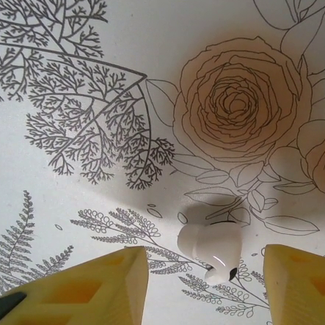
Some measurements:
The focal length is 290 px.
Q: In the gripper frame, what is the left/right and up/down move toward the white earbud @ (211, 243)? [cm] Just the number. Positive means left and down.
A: [-0.2, -0.1]
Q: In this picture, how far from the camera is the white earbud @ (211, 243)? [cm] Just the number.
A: 9.7
